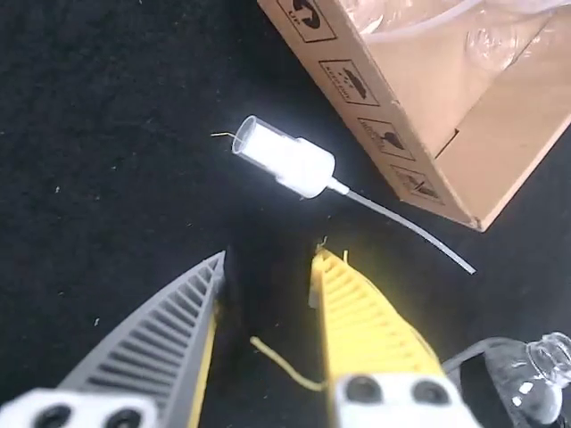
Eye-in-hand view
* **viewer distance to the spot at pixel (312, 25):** 15.4 centimeters
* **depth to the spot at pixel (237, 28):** 17.5 centimeters
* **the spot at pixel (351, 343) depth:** 9.2 centimeters
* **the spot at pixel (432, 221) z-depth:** 25.4 centimeters
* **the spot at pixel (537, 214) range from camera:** 29.9 centimeters
